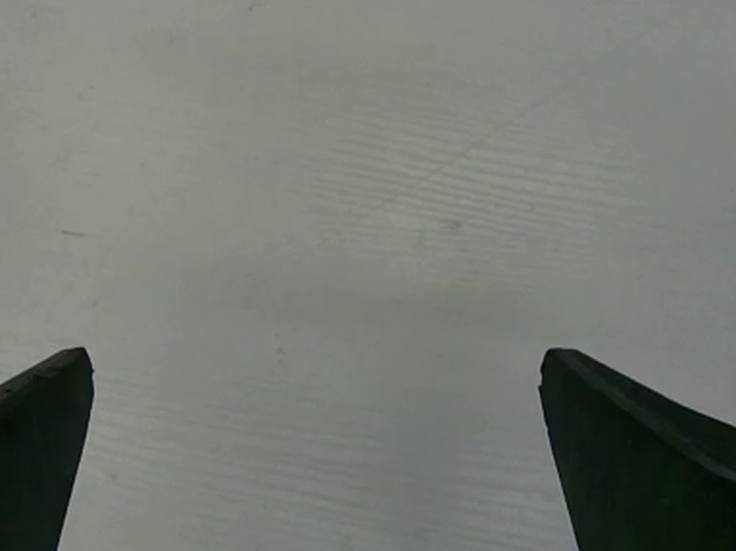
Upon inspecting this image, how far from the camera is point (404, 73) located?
28.6 centimetres

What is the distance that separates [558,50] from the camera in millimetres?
282

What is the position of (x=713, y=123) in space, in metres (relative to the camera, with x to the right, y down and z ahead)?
(0.125, -0.055, 0.279)

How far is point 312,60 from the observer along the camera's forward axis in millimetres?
288

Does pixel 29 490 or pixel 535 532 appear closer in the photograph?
pixel 29 490

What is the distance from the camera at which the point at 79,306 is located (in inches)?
11.62

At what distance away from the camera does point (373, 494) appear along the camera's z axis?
288mm

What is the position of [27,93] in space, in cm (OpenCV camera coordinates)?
(-13.8, -7.4, 29.6)

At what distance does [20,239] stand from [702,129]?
10.44 inches

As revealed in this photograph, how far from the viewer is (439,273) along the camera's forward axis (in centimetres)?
28.6

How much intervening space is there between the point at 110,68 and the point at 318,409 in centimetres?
15.8

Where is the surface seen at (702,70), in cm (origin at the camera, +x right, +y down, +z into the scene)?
(12.1, -7.5, 27.9)

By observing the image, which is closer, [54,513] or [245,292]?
[54,513]

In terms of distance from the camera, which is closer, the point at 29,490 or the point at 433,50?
the point at 29,490

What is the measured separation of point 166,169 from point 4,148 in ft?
0.227

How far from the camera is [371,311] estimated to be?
28.8cm

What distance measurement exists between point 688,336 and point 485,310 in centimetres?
7.3

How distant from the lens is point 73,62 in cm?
29.5

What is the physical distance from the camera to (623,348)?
28.2 cm

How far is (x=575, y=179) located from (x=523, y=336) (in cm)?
6.1

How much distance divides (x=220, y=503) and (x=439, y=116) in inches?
6.73
